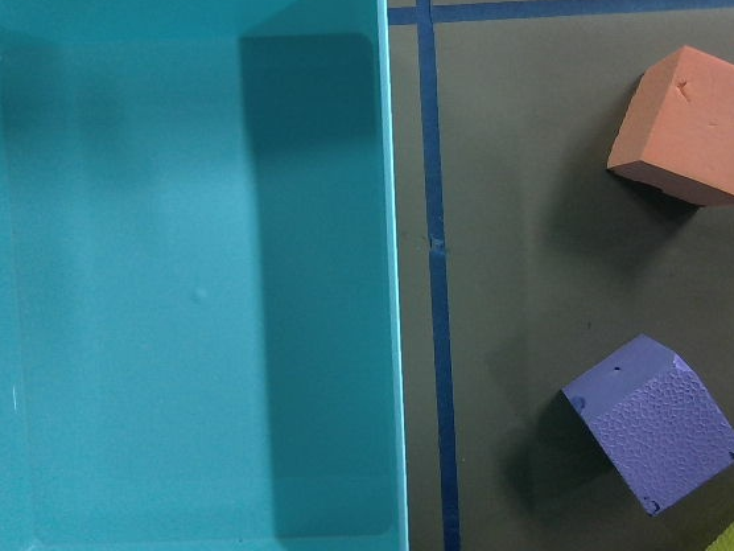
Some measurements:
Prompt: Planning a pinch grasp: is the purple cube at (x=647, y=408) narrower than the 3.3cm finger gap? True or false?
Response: false

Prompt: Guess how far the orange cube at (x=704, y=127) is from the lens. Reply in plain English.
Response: I'd say 30.4cm.

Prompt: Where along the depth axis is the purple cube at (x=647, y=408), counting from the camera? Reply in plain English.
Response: Its depth is about 31.1cm.

